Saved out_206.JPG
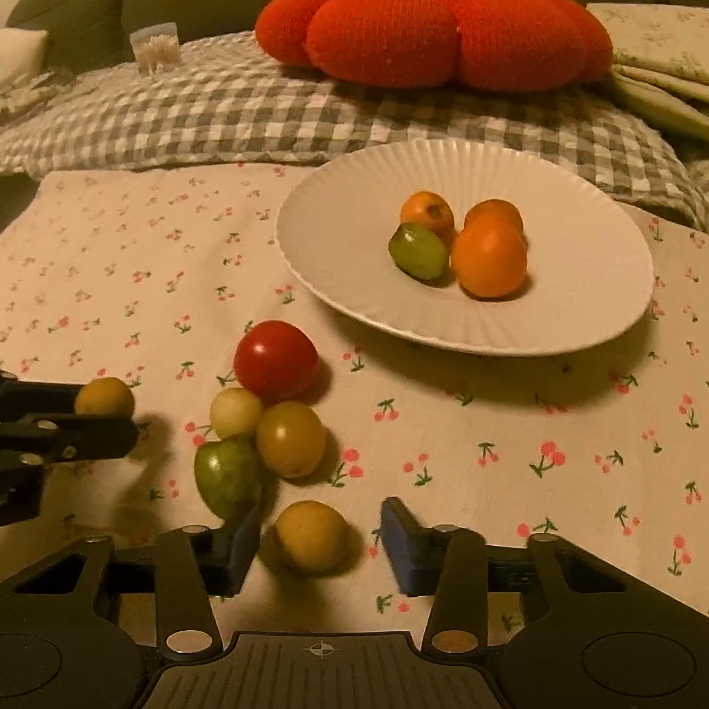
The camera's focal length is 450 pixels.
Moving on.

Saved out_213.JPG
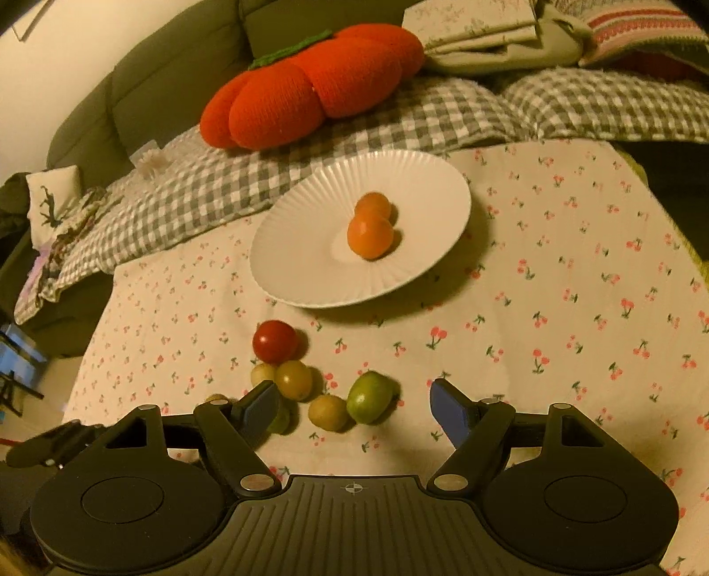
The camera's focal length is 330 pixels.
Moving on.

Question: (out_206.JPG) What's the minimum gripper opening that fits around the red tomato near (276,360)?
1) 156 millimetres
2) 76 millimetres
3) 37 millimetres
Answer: 3

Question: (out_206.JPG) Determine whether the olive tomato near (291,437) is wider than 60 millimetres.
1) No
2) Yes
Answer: 1

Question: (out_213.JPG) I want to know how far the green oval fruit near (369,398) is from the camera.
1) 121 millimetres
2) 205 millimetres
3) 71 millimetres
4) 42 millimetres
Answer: 2

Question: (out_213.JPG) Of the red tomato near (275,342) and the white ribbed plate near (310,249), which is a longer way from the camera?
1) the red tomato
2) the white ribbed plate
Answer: 2

